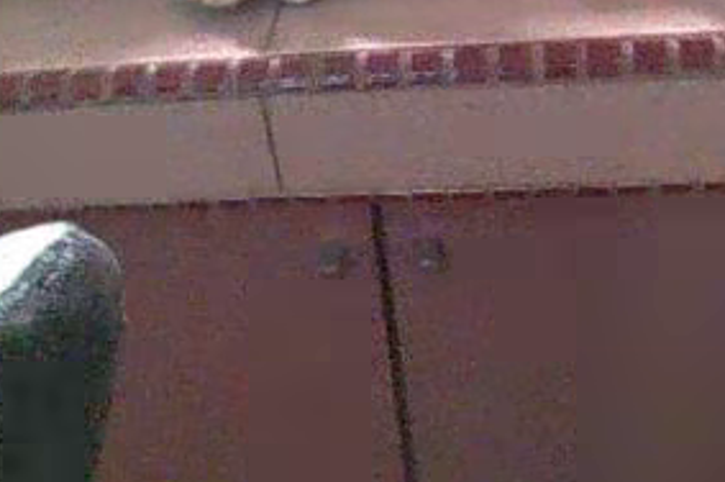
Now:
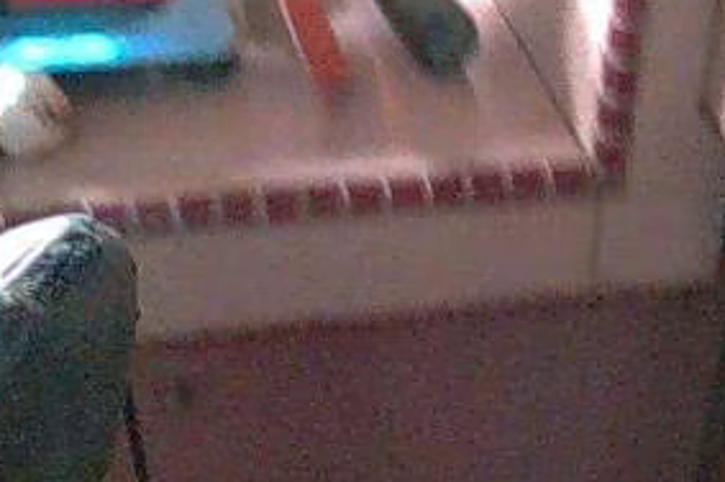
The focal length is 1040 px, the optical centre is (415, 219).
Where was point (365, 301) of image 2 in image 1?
[639, 169]
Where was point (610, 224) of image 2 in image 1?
out of view
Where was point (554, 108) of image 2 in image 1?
out of view
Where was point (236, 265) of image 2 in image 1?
[508, 123]
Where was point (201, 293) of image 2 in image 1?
[469, 150]
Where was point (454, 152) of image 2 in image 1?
out of view
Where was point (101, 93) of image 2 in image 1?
out of view
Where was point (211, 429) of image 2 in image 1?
[463, 294]
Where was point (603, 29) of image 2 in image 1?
out of view
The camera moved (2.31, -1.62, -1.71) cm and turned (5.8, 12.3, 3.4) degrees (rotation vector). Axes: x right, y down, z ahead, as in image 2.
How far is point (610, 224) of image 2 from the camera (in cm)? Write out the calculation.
Same point in image 1: out of view, so can't triangulate
Depth ≈ 49.6 cm
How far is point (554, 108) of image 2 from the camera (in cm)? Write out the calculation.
Same point in image 1: out of view, so can't triangulate
Depth ≈ 52.7 cm
